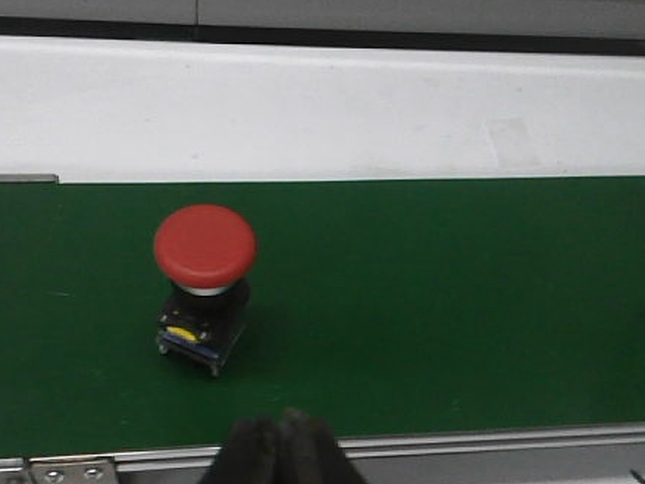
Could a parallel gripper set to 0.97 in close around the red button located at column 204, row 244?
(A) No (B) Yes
(A) No
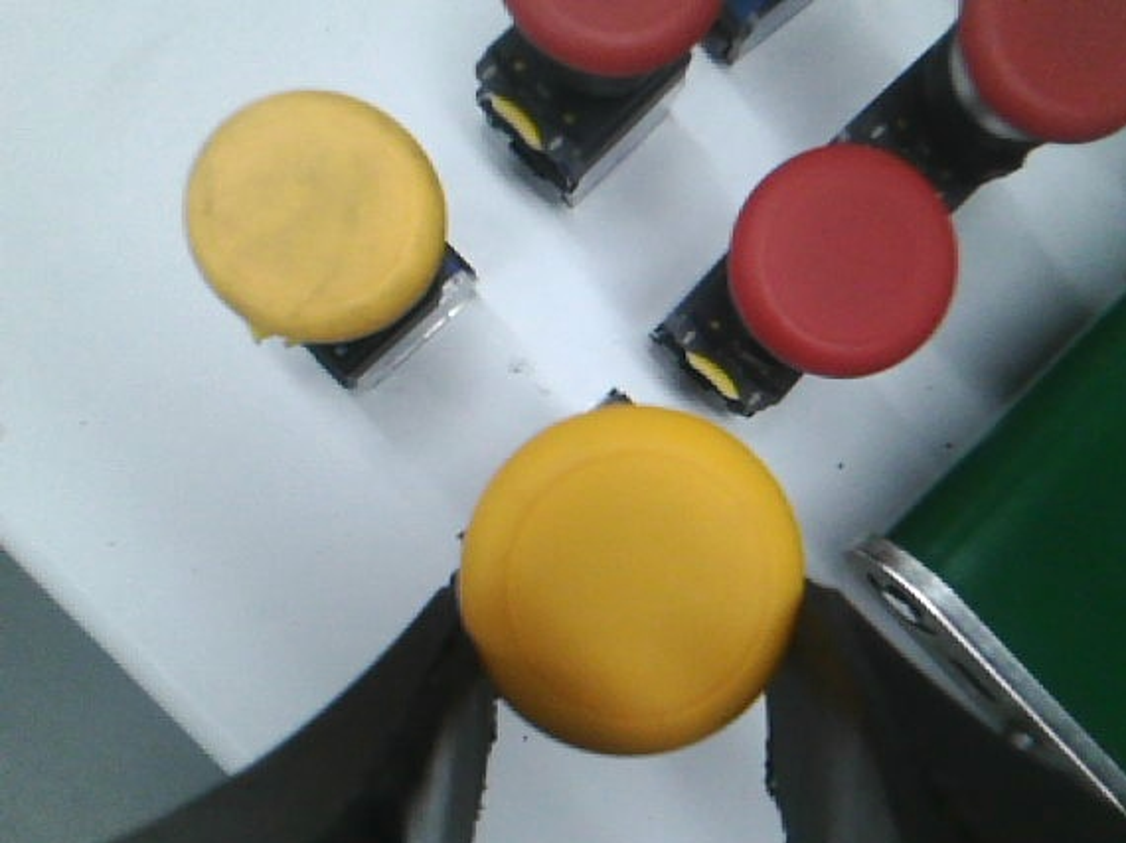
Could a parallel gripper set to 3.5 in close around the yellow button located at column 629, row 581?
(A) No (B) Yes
(B) Yes
